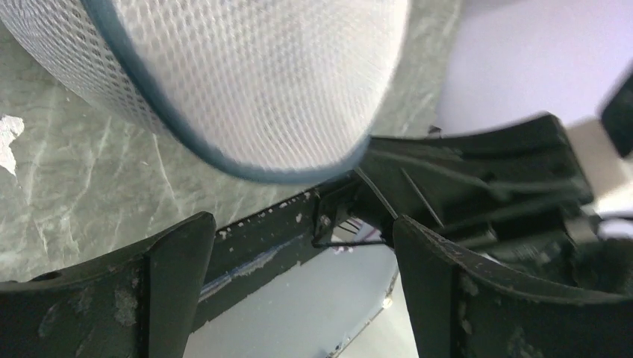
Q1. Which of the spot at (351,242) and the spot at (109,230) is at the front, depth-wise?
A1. the spot at (109,230)

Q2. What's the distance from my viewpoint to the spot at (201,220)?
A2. 0.133 m

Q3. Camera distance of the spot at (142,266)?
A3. 0.088 m

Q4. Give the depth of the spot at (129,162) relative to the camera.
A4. 0.226 m

